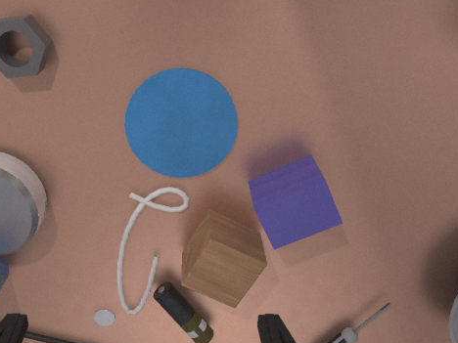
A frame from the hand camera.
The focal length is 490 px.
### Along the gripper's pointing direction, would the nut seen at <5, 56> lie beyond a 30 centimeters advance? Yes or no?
no

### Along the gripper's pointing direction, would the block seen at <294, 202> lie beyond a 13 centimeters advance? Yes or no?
yes

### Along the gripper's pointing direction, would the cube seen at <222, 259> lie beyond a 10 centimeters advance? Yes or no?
yes

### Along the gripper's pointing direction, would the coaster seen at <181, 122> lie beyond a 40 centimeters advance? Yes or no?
no

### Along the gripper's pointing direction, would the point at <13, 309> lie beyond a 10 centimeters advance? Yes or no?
yes

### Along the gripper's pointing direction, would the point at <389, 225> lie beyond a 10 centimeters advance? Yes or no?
yes

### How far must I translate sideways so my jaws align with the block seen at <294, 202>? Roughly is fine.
10 centimeters right

